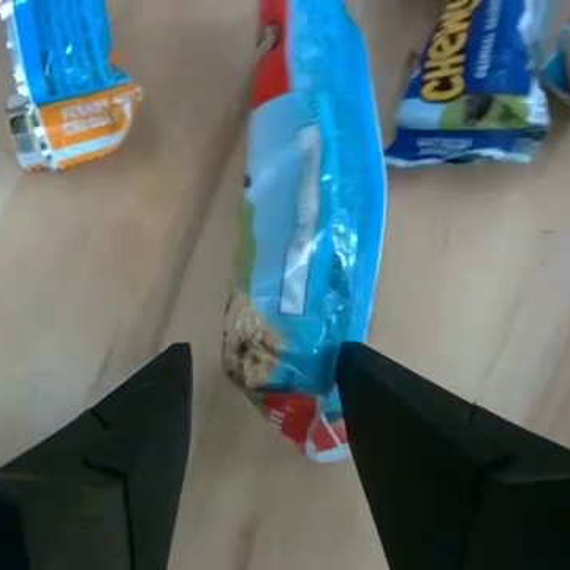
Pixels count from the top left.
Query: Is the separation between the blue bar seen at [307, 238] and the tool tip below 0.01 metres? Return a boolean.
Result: false
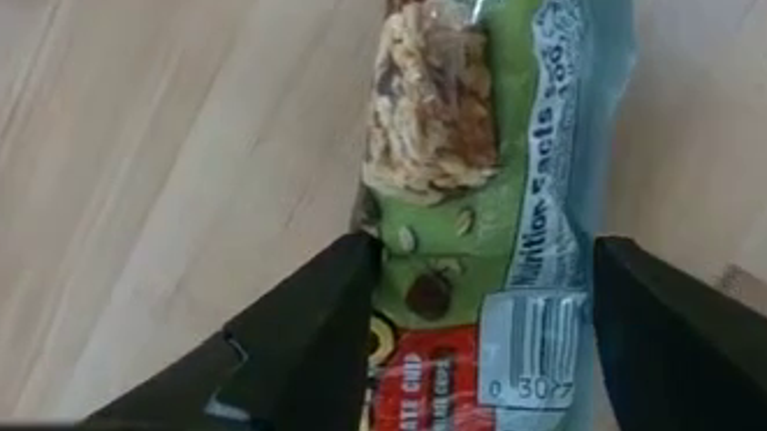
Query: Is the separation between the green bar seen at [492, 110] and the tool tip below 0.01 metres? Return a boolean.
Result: false
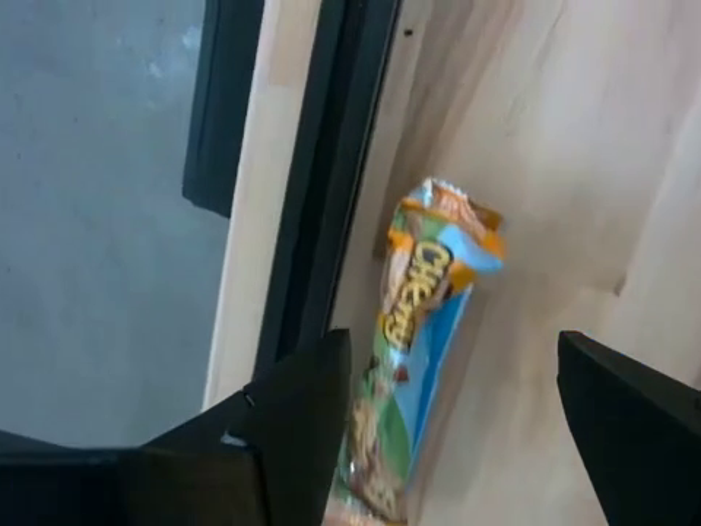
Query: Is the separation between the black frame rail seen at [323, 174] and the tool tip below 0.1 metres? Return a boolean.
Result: true
